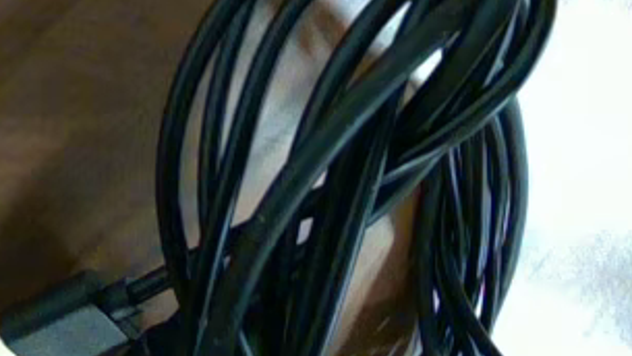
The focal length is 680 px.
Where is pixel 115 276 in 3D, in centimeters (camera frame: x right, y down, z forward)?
(-3.6, 1.8, 11.9)

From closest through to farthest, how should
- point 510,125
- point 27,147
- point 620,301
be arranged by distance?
1. point 27,147
2. point 510,125
3. point 620,301

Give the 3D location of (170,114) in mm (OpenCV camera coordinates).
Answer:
(-24, -10, 113)

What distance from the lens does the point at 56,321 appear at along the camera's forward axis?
0.10 meters

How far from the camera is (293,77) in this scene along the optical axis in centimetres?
13.5

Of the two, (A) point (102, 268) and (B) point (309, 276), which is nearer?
(B) point (309, 276)

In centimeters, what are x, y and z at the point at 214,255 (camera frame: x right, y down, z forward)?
(-1.6, 1.2, 10.3)

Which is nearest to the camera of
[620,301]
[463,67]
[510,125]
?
[463,67]

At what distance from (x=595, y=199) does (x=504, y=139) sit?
0.243ft

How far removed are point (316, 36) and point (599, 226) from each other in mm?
121

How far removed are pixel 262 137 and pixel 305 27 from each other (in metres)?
0.02

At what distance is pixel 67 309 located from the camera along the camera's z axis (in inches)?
3.98

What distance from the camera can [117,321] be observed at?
0.10m

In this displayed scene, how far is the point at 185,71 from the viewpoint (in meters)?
0.11

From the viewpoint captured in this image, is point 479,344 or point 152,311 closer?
point 152,311

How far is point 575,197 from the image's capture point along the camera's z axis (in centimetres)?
19.9

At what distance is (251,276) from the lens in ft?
0.27

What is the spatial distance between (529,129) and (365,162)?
10.9 centimetres

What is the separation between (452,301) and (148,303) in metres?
0.07

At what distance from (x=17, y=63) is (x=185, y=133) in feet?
0.10

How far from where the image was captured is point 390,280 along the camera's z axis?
160mm

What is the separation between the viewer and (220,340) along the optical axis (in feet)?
0.28

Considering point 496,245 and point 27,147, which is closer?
point 27,147
